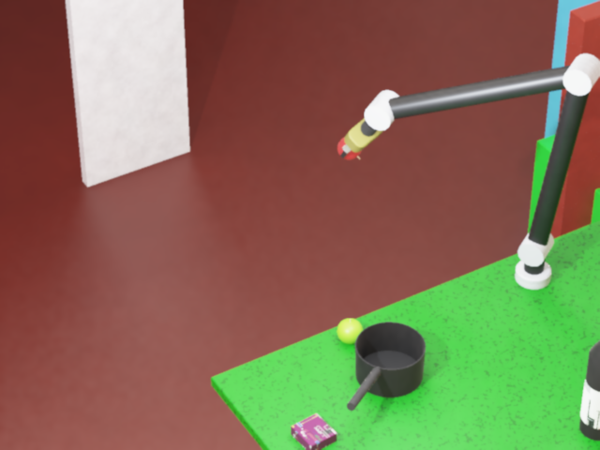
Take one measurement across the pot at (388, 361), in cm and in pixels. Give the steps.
Real span ≈ 19.5 cm
Edge pixels: (383, 397), (394, 321)
Span in the image = sqrt((394 - 383)^2 + (397 - 321)^2) = 77 px
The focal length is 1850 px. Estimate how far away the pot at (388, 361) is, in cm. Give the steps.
Depth = focal length * real span / span in the image = 1850 * 19.5 / 77 = 468.5 cm
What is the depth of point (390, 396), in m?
4.42
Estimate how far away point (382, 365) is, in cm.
450.5
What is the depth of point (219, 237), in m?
6.14
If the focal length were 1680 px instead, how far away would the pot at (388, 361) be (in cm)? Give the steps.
Depth = focal length * real span / span in the image = 1680 * 19.5 / 77 = 425.5 cm
